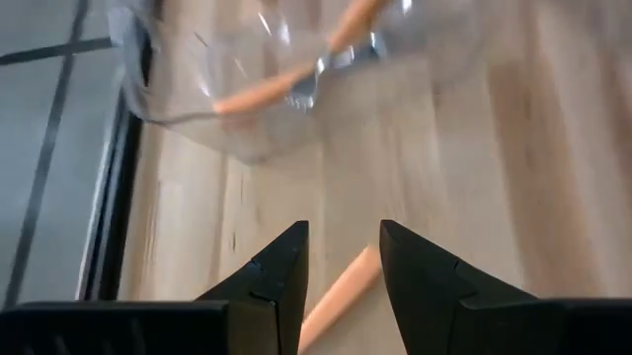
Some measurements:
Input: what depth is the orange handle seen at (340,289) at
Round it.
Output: approximately 23 cm
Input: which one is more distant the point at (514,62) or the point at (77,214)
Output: the point at (77,214)
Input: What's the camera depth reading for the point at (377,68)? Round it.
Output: approximately 28 cm
